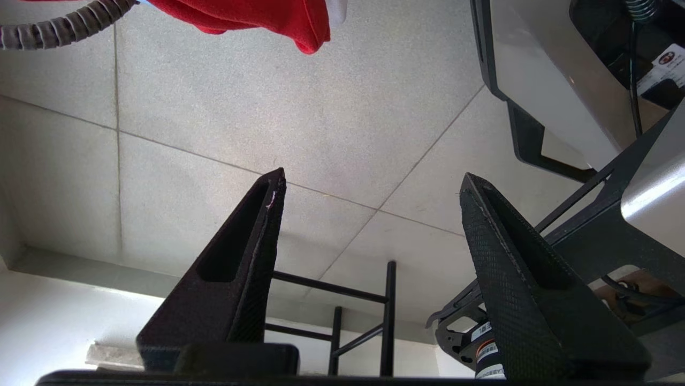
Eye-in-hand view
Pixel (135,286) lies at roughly 108.5 cm from the camera.
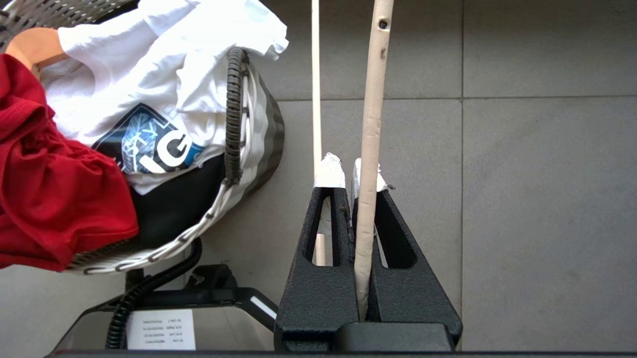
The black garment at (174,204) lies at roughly 37.7 cm from the camera.
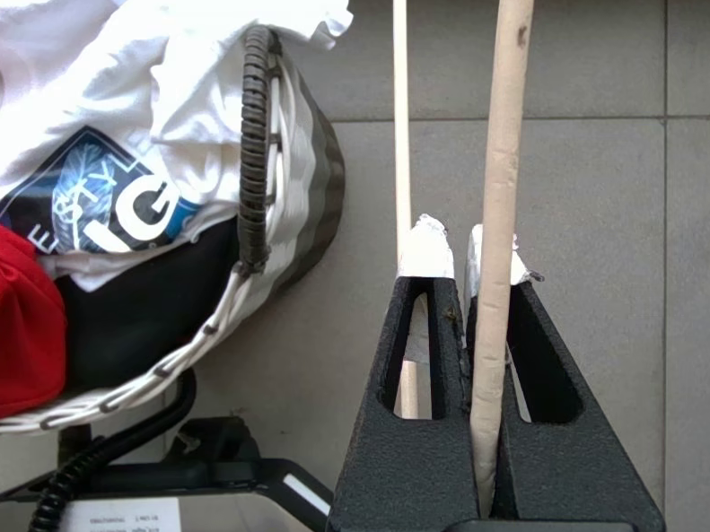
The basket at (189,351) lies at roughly 36.2 cm from the camera.
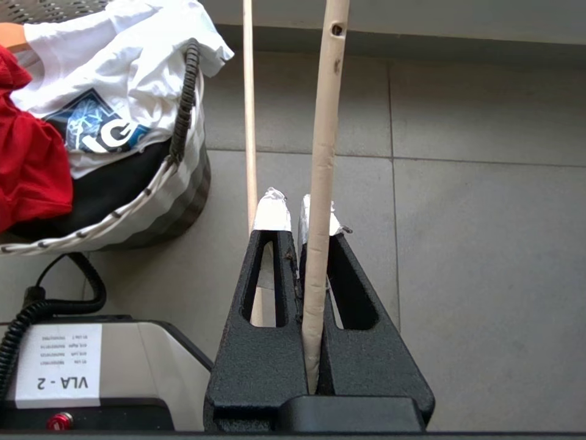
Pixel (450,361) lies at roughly 74.8 cm from the camera.
